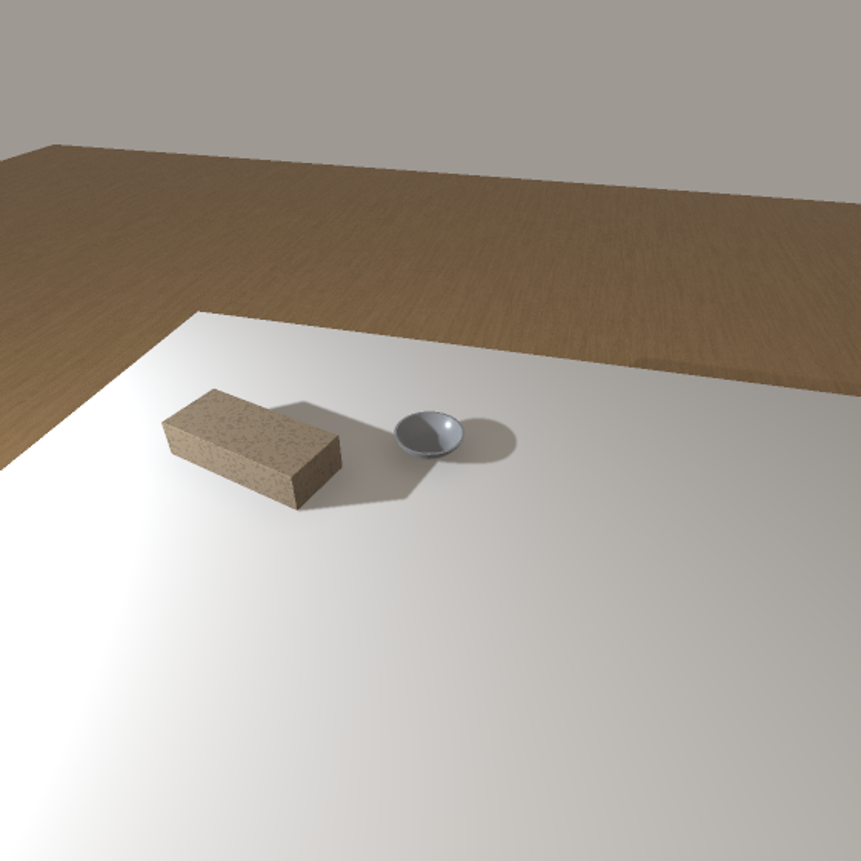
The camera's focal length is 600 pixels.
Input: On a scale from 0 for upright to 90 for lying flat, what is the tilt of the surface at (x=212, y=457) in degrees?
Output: 0
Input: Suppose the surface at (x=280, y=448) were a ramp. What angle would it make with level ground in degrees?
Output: 0
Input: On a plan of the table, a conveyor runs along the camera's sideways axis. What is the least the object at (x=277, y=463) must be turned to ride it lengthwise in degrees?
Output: 30
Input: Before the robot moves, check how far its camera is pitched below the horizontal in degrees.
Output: 38
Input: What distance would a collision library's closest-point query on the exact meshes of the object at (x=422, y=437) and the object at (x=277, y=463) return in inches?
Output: 2.6
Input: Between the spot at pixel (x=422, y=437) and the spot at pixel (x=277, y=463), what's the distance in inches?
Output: 7.3
